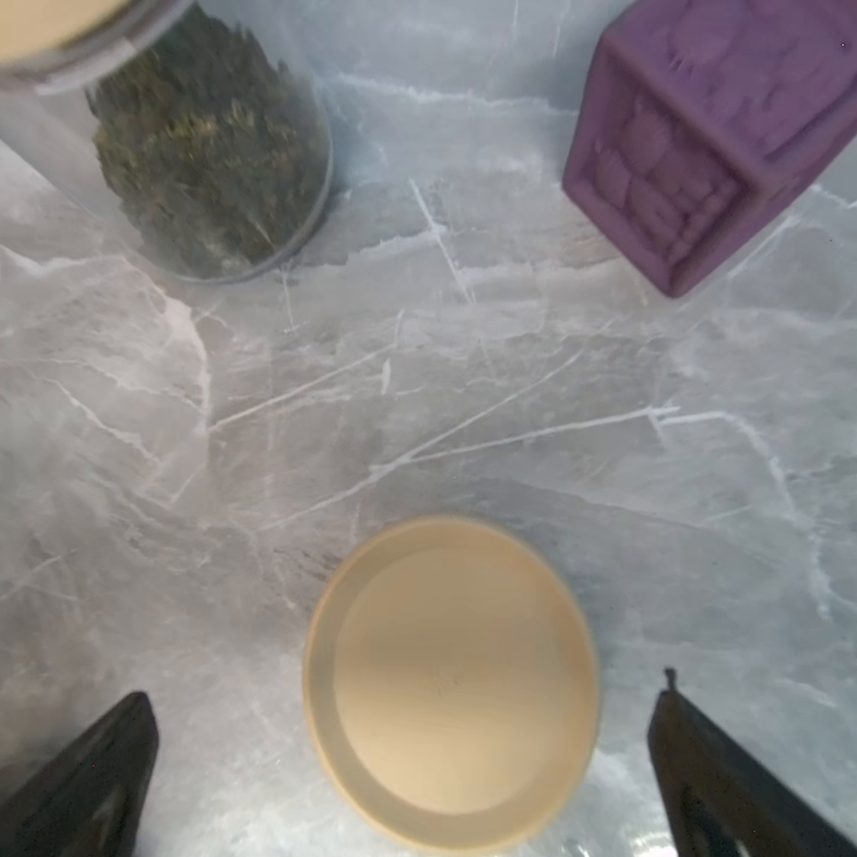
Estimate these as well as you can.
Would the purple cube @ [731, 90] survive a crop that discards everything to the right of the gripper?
No
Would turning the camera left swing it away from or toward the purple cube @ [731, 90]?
Away from
